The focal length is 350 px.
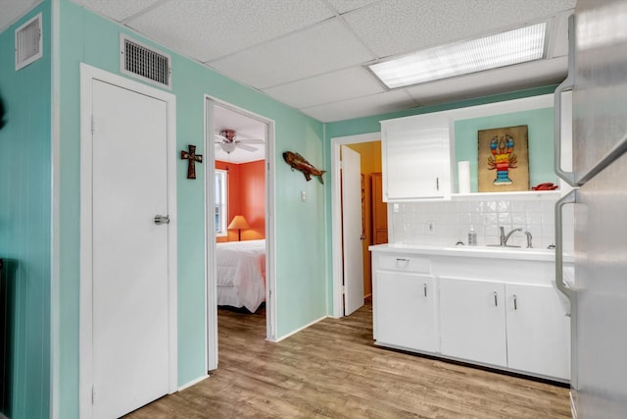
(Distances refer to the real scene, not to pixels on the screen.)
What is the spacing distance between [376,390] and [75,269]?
6.57ft

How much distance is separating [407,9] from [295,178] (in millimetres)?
2050

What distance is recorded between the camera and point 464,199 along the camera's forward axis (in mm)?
3330

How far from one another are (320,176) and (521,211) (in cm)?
209

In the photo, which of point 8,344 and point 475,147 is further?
point 475,147

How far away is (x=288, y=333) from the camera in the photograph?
3.48 meters

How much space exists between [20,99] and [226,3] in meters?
1.32

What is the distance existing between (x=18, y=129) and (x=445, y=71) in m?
2.97

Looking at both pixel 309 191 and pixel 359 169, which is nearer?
pixel 309 191

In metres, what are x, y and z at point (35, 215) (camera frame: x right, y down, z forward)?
(-1.51, 0.03, 1.89)

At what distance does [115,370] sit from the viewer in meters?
2.00

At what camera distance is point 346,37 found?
2.25 m

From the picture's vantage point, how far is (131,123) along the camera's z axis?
212 centimetres

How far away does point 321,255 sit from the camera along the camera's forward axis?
4.14 metres

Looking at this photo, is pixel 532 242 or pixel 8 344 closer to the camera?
pixel 8 344

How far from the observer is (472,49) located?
245 cm

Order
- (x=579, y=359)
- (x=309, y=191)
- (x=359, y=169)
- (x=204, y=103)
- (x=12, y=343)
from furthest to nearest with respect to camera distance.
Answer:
(x=359, y=169), (x=309, y=191), (x=204, y=103), (x=12, y=343), (x=579, y=359)

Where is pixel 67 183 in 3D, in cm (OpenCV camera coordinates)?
(-129, -13, 182)

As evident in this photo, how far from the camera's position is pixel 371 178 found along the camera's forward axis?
538 cm

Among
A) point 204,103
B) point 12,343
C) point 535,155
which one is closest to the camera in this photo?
point 12,343

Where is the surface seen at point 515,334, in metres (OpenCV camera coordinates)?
(1.48, 0.91, 2.55)

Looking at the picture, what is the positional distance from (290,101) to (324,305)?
236cm

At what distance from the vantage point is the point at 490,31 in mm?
2201
